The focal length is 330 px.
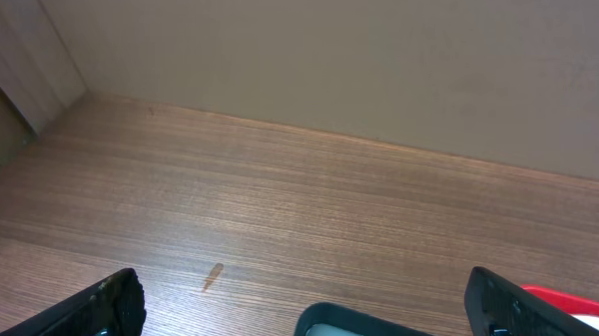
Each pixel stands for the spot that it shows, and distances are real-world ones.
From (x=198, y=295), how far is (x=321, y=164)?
23.4cm

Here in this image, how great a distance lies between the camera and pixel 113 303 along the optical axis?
0.269 ft

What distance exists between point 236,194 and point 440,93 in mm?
297

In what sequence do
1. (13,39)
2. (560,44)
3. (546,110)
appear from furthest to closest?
1. (13,39)
2. (546,110)
3. (560,44)

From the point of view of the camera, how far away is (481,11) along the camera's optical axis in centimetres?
33.4

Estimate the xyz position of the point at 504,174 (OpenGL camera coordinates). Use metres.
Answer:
(0.291, -0.010, -0.450)

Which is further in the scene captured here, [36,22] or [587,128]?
[36,22]

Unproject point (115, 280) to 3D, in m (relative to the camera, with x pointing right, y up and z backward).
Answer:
(-0.048, -0.029, -0.084)

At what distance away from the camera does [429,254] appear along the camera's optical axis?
370 mm

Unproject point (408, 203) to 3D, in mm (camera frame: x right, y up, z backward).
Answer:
(142, -47, -418)

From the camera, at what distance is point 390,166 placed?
1.516 feet

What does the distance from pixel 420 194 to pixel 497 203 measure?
10.0 centimetres

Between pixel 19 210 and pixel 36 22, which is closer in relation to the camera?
pixel 19 210

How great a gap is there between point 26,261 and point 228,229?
0.734ft

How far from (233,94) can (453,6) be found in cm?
32.0

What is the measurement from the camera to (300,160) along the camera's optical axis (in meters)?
0.47

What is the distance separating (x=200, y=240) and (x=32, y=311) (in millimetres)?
173

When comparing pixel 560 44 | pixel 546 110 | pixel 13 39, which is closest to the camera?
pixel 560 44

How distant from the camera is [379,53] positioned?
39.7cm

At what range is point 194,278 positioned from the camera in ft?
1.15

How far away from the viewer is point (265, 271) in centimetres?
35.7

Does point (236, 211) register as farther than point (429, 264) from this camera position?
Yes

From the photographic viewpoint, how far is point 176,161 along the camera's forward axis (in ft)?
1.54
